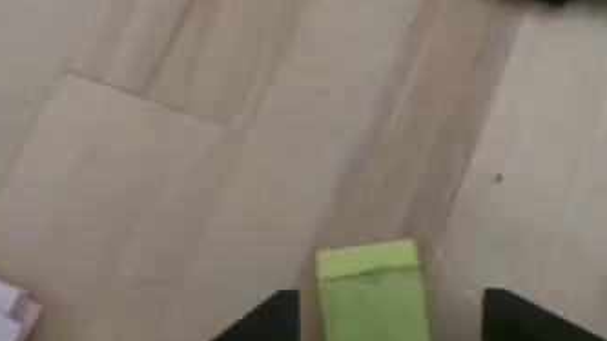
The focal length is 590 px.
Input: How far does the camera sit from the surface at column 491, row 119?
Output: I'd estimate 124 mm.
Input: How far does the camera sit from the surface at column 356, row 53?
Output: I'd estimate 132 mm.
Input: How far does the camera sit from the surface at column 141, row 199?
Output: I'd estimate 129 mm.
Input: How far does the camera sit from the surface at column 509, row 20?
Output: I'd estimate 130 mm.
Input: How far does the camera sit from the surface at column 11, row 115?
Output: I'd estimate 140 mm.
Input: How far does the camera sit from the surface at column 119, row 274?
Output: I'd estimate 125 mm.
